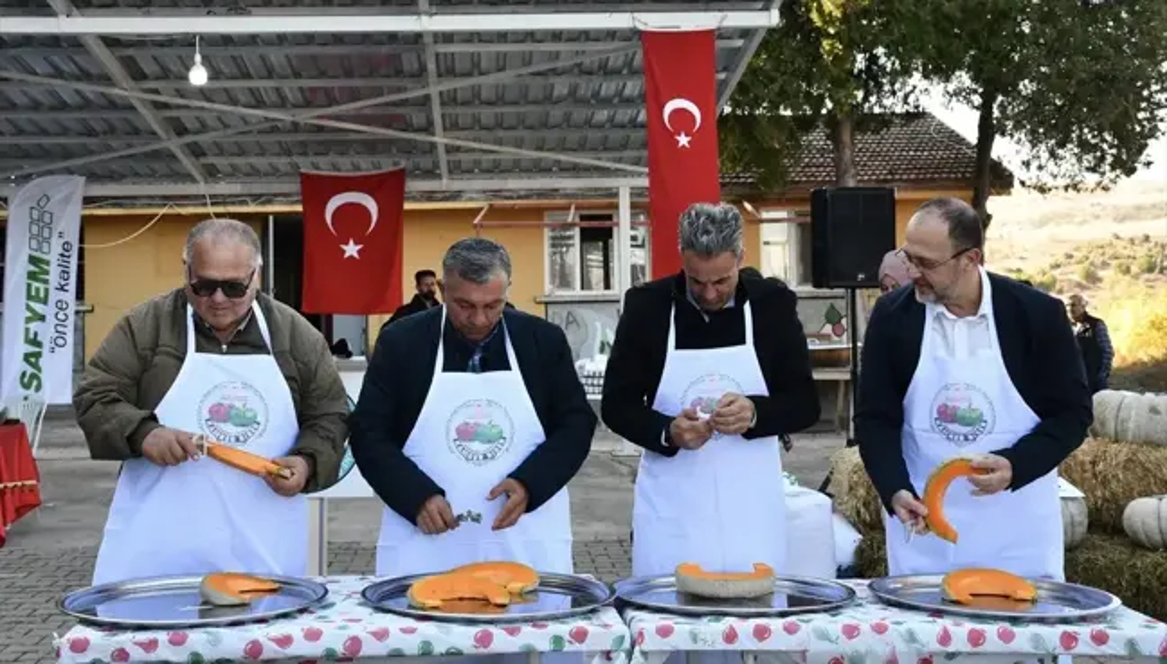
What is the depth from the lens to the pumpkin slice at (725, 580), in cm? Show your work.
Opposite edges: (675, 580), (775, 581)
Physical span across the view ≈ 21.1 cm
Apparent span = √((775 − 675)² + (581 − 580)²) = 100 px
Focal length ≈ 1290 px
Depth = focal length × physical span / apparent span = 1290 × 21.1 / 100 = 272.2 cm
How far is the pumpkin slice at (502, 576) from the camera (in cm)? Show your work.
Opposite edges: (451, 572), (539, 580)
Physical span across the view ≈ 18.9 cm
Apparent span = √((539 − 451)² + (580 − 572)²) = 88 px
Depth = focal length × physical span / apparent span = 1290 × 18.9 / 88 = 277.1 cm
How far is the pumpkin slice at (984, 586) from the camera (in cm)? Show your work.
Opposite edges: (942, 590), (1036, 587)
Physical span across the view ≈ 19.8 cm
Apparent span = √((1036 − 942)² + (590 − 587)²) = 94 px
Depth = focal length × physical span / apparent span = 1290 × 19.8 / 94 = 271.7 cm
